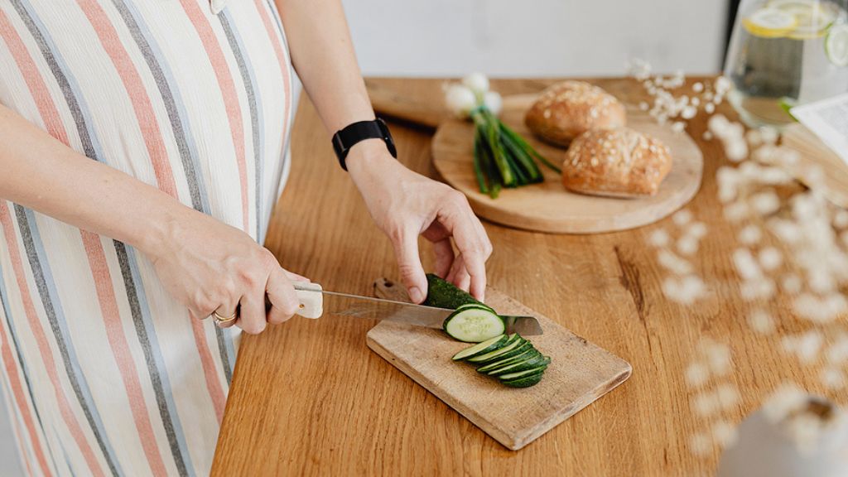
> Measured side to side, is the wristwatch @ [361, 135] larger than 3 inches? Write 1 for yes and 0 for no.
0
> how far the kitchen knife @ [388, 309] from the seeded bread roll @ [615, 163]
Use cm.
29.6 centimetres
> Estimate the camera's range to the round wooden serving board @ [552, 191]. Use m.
1.242 metres
